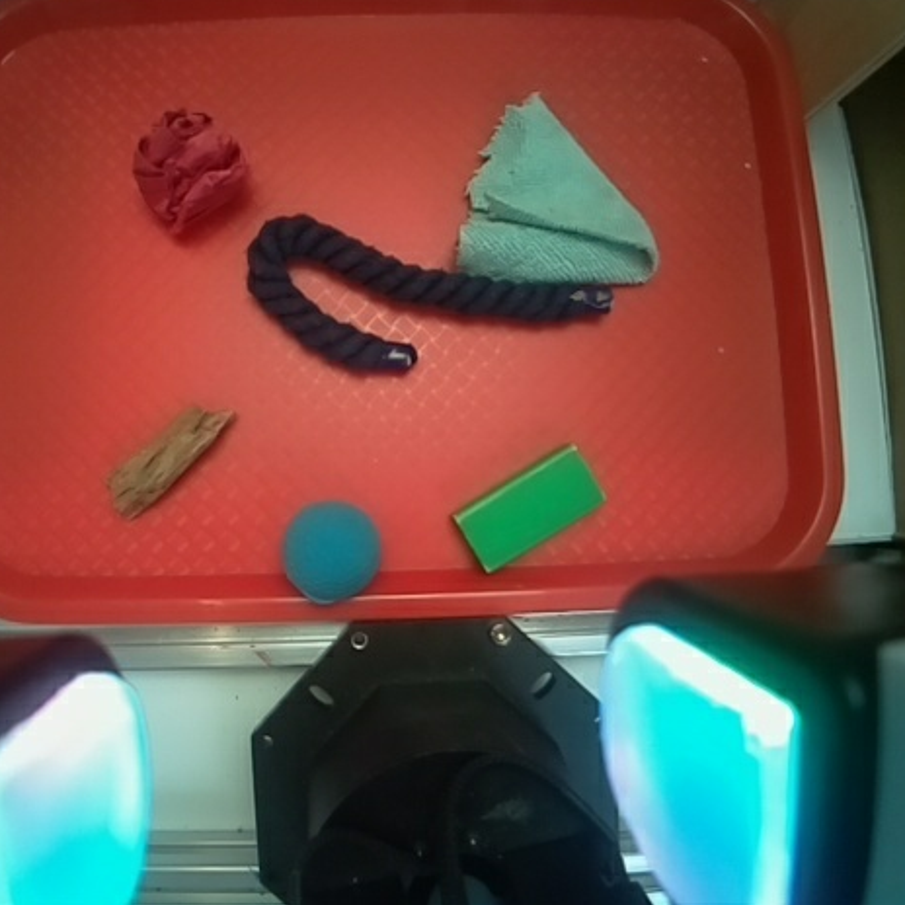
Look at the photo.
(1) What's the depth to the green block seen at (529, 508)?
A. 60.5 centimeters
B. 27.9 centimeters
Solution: B.
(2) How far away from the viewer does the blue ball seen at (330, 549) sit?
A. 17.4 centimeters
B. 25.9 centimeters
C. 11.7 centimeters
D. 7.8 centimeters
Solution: B.
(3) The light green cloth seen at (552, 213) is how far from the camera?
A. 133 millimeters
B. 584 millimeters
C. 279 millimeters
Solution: C.
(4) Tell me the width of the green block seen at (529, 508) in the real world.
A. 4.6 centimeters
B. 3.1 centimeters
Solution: B.
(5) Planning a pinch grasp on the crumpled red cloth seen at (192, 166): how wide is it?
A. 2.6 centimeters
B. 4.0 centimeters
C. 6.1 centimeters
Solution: B.
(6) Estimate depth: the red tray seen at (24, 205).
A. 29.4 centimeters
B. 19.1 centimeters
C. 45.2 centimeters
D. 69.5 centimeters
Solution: A.
